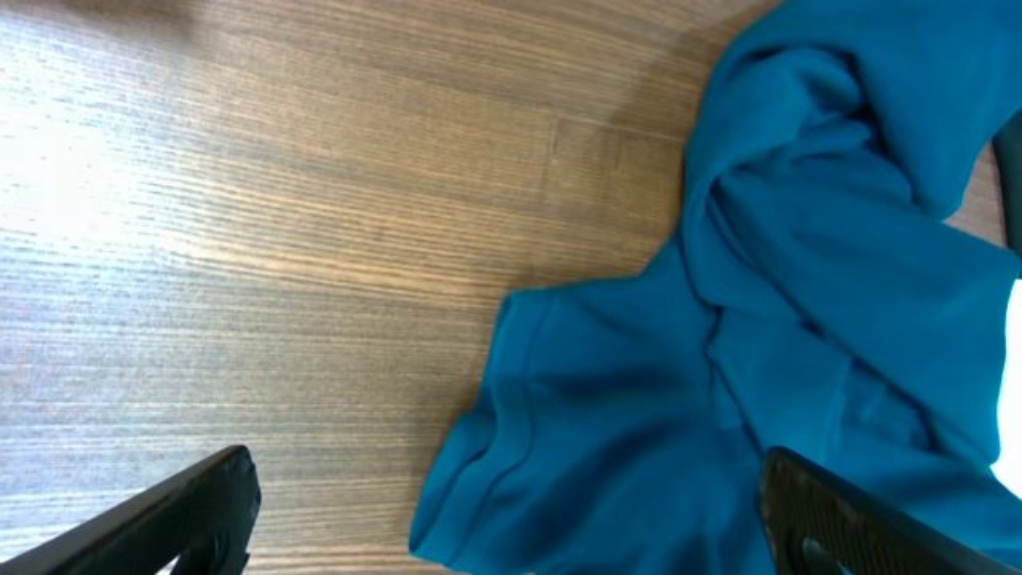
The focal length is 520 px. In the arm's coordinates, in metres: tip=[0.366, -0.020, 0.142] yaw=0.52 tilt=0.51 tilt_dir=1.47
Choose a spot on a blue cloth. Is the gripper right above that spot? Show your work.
Blue cloth: pixel (800, 334)
Spot straight below the gripper: (406, 343)
Error right in the image ~ 0.210 m
Error up in the image ~ 0.001 m
Image right, in the arm's axes = (cos(yaw), sin(yaw)) = (cos(0.52), sin(0.52)) = (0.868, 0.497)
Image up, in the arm's axes = (-sin(yaw), cos(yaw)) = (-0.497, 0.868)
Move = error right * image right + error up * image up = 0.210 * (0.868, 0.497) + 0.001 * (-0.497, 0.868) = (0.182, 0.105) m
New position = tip + move = (0.366, -0.020) + (0.182, 0.105) = (0.548, 0.085) m
Distance to move = sqrt(0.182**2 + 0.105**2) = 0.210 m
Lined up (within 0.02 m)? 0.210 >= 0.02, so no
